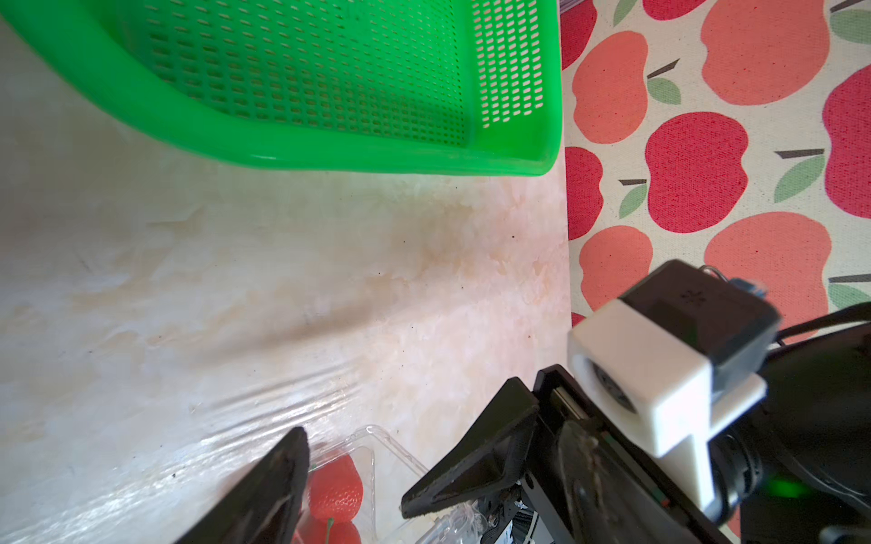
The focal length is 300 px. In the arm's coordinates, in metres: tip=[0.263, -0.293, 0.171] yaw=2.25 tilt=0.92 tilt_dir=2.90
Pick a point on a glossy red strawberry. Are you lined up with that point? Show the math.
Glossy red strawberry: pixel (334, 482)
Where the gripper would land if lowered vertically: (259, 353)
Gap right in the picture ≈ 0.041 m
Gap up in the picture ≈ -0.087 m
Picture right, in the arm's axes = (cos(yaw), sin(yaw)) = (cos(2.25), sin(2.25)) = (-0.628, 0.778)
Picture up, in the arm's axes = (-sin(yaw), cos(yaw)) = (-0.778, -0.628)
Move = gap right * picture right + gap up * picture up = 0.041 * (-0.628, 0.778) + (-0.087) * (-0.778, -0.628) = (0.042, 0.087) m
Target = tip + move = (0.263, -0.293) + (0.042, 0.087) = (0.305, -0.206) m
Distance to move = sqrt(0.042^2 + 0.087^2) = 0.097 m
Lined up (within 0.02 m)? 0.097 >= 0.02, so no
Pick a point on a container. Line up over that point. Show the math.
Container: pixel (367, 85)
Where the gripper would land if lowered vertically: (259, 353)
Gap right in the picture ≈ 0.079 m
Gap up in the picture ≈ 0.201 m
Picture right, in the arm's axes = (cos(yaw), sin(yaw)) = (cos(2.25), sin(2.25)) = (-0.628, 0.778)
Picture up, in the arm's axes = (-sin(yaw), cos(yaw)) = (-0.778, -0.628)
Move = gap right * picture right + gap up * picture up = 0.079 * (-0.628, 0.778) + 0.201 * (-0.778, -0.628) = (-0.206, -0.065) m
Target = tip + move = (0.263, -0.293) + (-0.206, -0.065) = (0.057, -0.358) m
Distance to move = sqrt((-0.206)^2 + (-0.065)^2) = 0.216 m
Already lined up (within 0.02 m)? 0.216 >= 0.02, so no
